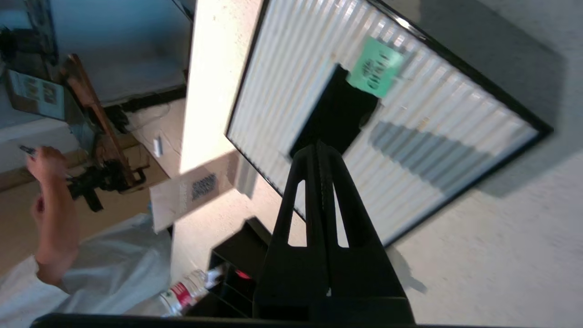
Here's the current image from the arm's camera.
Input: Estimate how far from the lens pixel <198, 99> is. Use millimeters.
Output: 492
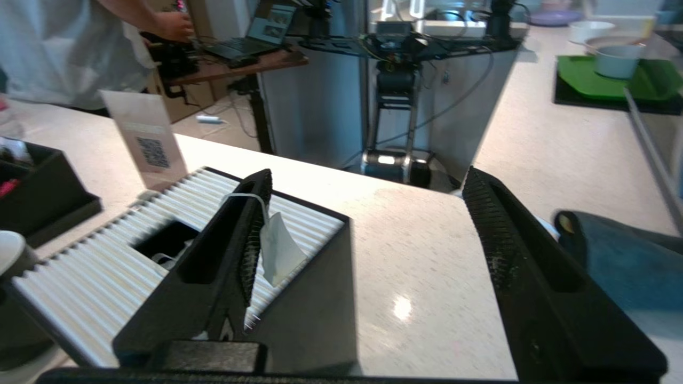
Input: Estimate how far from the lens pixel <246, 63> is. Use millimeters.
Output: 1239
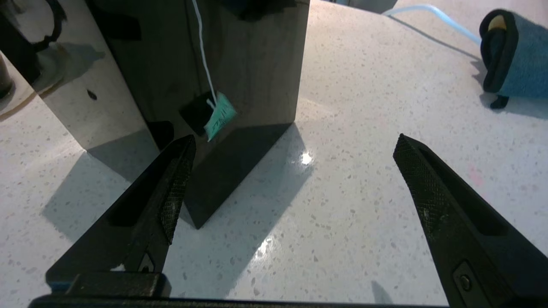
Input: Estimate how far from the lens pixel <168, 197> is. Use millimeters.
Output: 89
